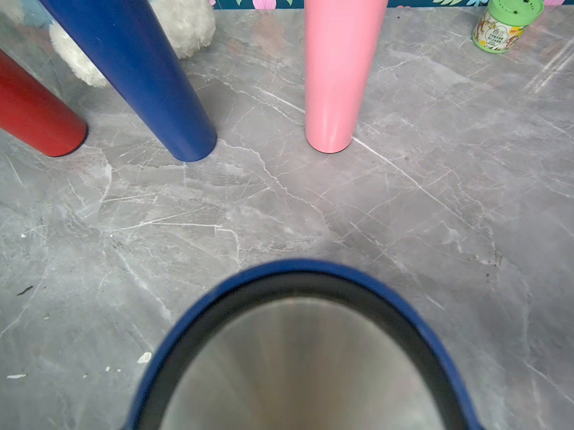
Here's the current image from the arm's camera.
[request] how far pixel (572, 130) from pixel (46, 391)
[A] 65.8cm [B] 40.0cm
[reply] [A]
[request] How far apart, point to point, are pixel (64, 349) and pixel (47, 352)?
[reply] 1.7cm
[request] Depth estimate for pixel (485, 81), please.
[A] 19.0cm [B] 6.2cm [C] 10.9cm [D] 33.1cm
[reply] [D]
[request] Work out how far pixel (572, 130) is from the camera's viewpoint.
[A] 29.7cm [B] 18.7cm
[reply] [A]
